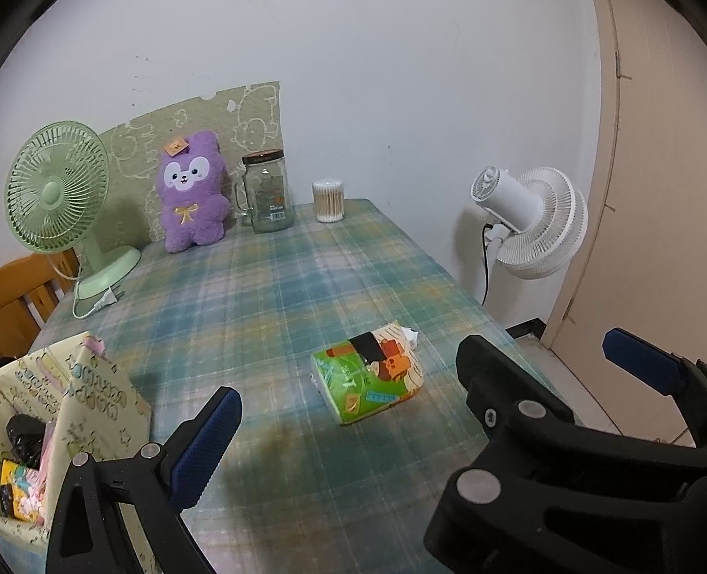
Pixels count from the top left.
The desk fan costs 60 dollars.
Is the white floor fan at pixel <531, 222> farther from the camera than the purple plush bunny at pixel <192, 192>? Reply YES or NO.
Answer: YES.
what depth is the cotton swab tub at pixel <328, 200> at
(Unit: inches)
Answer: About 19.6 in.
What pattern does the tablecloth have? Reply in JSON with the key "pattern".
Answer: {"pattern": "plaid"}
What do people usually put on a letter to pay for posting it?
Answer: A postage stamp
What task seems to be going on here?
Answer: A gripper seems to be reaching toward a brightly coloured packet on the table, perhaps to pick it up.
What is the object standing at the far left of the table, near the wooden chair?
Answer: A pale green electric fan
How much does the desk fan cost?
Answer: 60 dollars
